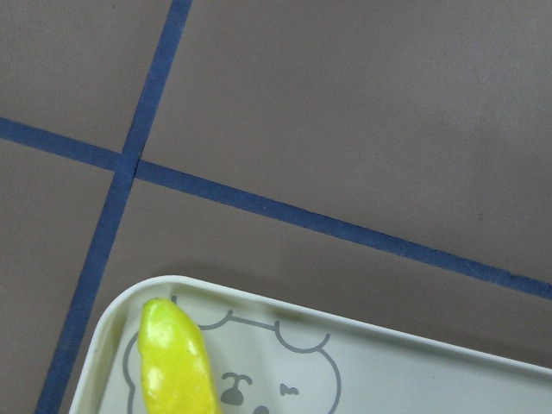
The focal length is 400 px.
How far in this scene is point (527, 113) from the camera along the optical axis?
0.259m

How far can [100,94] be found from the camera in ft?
0.668

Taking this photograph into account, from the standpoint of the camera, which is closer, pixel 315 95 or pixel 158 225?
pixel 158 225

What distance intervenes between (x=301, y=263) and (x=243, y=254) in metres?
0.032

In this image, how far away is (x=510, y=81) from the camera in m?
0.259

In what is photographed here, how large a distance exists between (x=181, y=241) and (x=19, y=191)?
0.080m

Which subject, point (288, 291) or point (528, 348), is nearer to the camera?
point (288, 291)

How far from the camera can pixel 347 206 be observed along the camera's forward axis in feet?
0.745

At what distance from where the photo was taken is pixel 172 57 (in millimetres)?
213

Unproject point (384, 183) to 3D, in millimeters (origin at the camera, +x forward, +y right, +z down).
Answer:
(233, 63, -15)

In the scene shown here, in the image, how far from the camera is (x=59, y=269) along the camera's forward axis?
193 millimetres

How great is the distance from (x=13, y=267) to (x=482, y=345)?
0.844 feet

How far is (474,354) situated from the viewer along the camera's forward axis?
22.6cm

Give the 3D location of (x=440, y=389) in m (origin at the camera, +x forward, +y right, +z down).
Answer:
(0.228, 0.093, 0.103)

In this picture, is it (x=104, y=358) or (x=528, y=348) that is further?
(x=528, y=348)

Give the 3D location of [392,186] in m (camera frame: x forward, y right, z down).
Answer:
(0.234, 0.068, -0.013)

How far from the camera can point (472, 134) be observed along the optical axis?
0.249 m

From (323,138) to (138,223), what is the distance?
0.362ft

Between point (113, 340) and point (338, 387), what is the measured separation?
4.67 inches

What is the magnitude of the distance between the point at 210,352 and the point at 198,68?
5.87 inches

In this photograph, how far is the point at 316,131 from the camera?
227mm
